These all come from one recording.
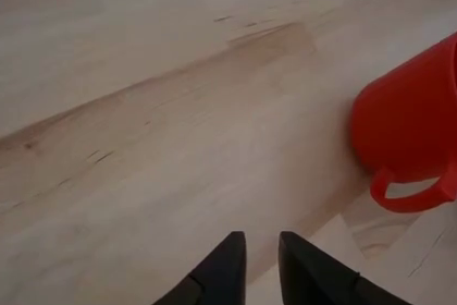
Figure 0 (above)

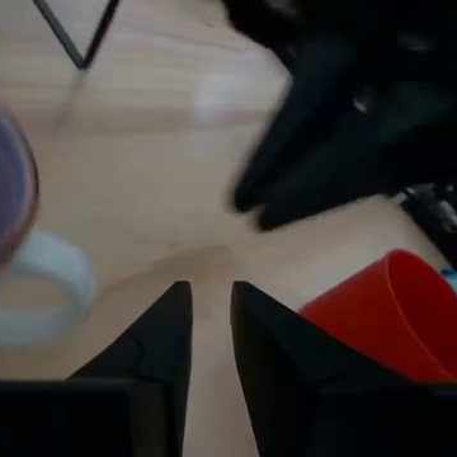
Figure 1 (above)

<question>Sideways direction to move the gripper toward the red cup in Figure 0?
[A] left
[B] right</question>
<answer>B</answer>
